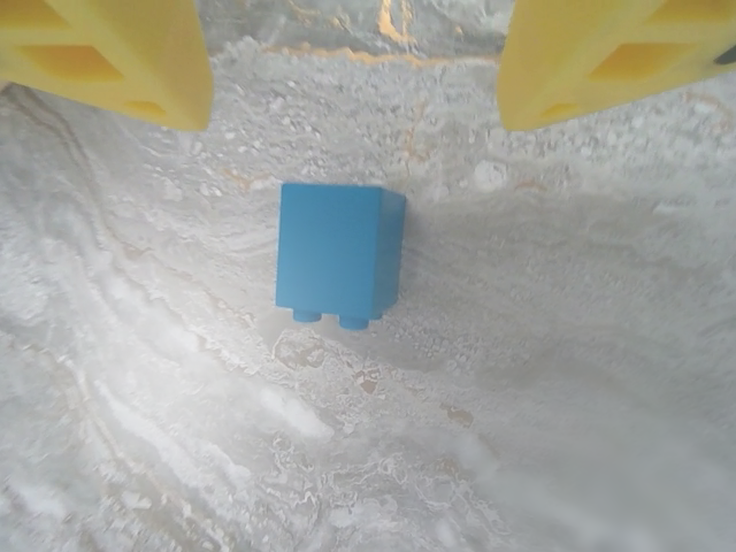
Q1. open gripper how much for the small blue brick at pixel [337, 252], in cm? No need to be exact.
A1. 4cm

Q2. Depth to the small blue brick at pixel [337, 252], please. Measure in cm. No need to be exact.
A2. 13cm

